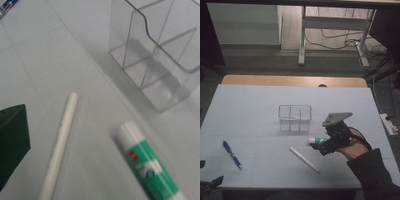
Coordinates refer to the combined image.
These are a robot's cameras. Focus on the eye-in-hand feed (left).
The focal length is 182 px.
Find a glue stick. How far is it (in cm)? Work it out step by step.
Position in the image: (150, 167)
Endpoints: (138, 173), (158, 159)
Apparent size = √((158 - 138)² + (173 - 159)²) = 24 px
Actual size ≈ 2.5 cm
Depth = focal length × actual size / apparent size = 182 × 2.5 / 24 = 19.0 cm
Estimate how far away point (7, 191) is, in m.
0.189
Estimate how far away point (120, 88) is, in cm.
25.2
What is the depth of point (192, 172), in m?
0.199
